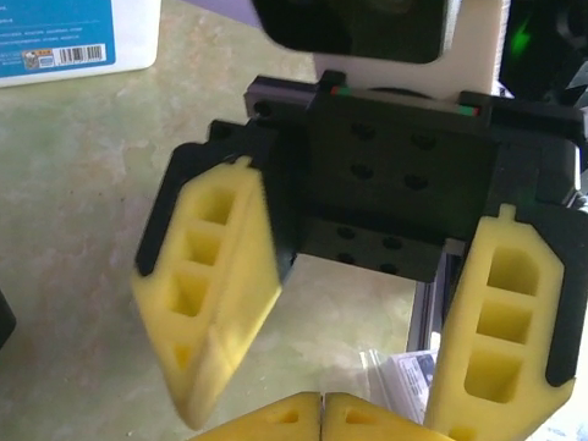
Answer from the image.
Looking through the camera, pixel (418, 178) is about 0.137 m away.
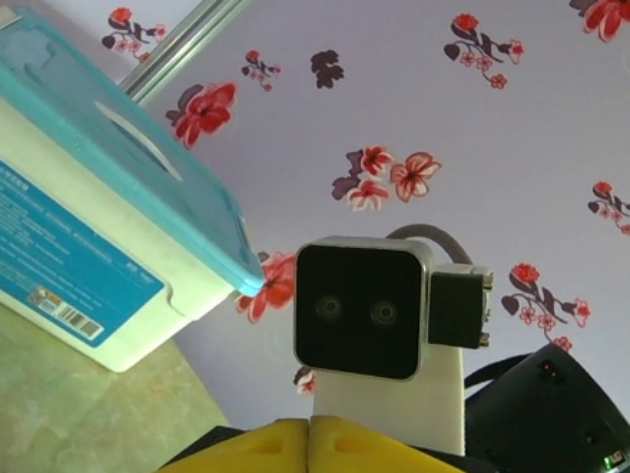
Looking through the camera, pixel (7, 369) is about 0.456 m away.
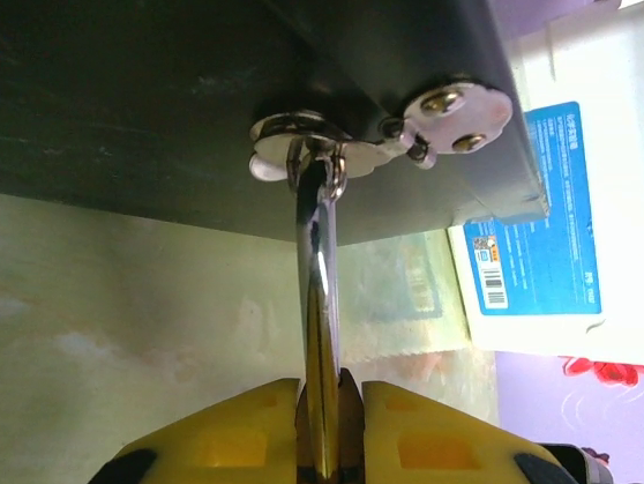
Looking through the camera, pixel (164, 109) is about 0.067 m away.
